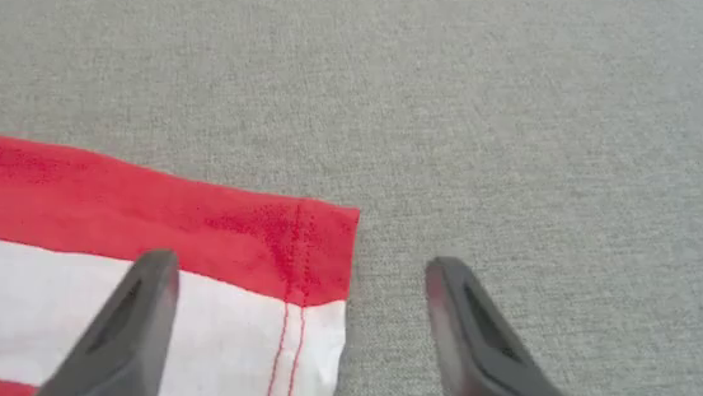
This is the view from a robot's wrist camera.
(1) Can you tell me whether the surface at x=90, y=136 or the surface at x=158, y=59 is closer to the camera?
Solution: surface at x=90, y=136
(2) Let me check the distance from the surface at x=158, y=59 to the surface at x=641, y=320. Report lengths in mm. Digits only.
Solution: 204
(3) Report the depth value at the surface at x=641, y=320. Report lengths in mm. Digits only.
Solution: 183
